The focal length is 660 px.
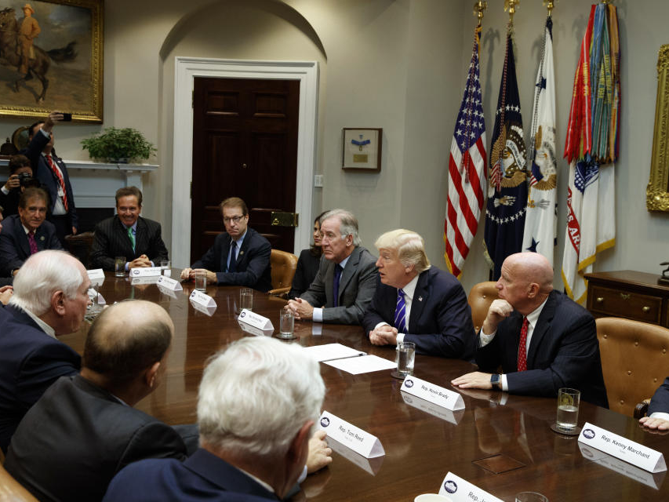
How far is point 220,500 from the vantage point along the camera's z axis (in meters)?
1.04

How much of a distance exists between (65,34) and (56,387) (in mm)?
5950

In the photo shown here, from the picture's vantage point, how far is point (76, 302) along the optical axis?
7.32ft

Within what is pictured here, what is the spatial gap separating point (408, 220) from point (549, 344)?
3.84 m

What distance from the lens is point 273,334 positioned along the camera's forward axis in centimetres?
310

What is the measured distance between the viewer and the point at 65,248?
602cm

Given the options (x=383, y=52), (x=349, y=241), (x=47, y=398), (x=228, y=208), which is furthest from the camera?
(x=383, y=52)

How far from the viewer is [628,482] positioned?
5.54 feet

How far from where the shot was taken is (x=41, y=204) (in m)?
4.76

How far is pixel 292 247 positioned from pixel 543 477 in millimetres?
5616

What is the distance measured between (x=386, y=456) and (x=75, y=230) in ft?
16.6

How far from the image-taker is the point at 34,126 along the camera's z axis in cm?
601

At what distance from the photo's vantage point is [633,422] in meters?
2.13

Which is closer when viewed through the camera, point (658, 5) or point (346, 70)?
point (658, 5)

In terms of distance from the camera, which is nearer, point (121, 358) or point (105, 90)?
point (121, 358)

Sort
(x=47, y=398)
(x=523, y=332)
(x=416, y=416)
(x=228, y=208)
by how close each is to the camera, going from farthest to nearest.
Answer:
(x=228, y=208) → (x=523, y=332) → (x=416, y=416) → (x=47, y=398)

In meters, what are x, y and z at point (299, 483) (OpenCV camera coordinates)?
(-0.08, 0.56, 1.59)

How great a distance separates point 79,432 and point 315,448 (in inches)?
22.6

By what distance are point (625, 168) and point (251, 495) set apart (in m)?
4.76

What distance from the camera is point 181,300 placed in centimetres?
382

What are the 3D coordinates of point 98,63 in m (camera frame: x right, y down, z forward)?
(-2.41, -1.92, 6.75)

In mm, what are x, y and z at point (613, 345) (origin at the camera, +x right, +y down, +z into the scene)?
(1235, 418, 2930)

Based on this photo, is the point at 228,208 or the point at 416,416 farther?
the point at 228,208
